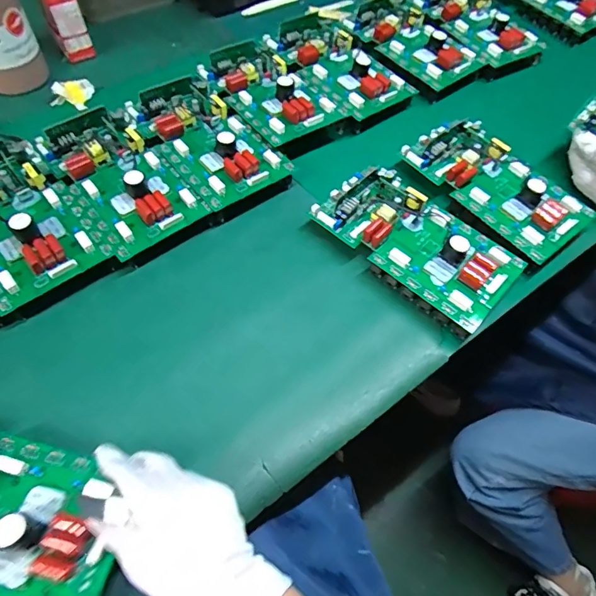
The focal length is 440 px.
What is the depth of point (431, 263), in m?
0.479
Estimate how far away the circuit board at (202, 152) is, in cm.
56.5
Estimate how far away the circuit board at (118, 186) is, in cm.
52.8
